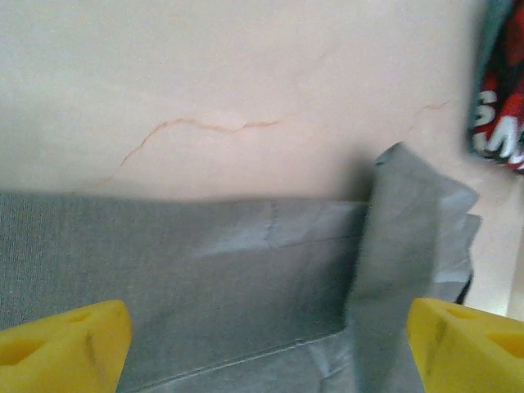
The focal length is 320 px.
Sideways adjustment for the grey cloth at (233, 290) in mm? Tell me briefly.
=> Roughly 17 millimeters to the left.
how far ahead along the gripper direction is the grey cloth at (233, 290)
Use mm. Tell me briefly.
=> 61 millimeters ahead.
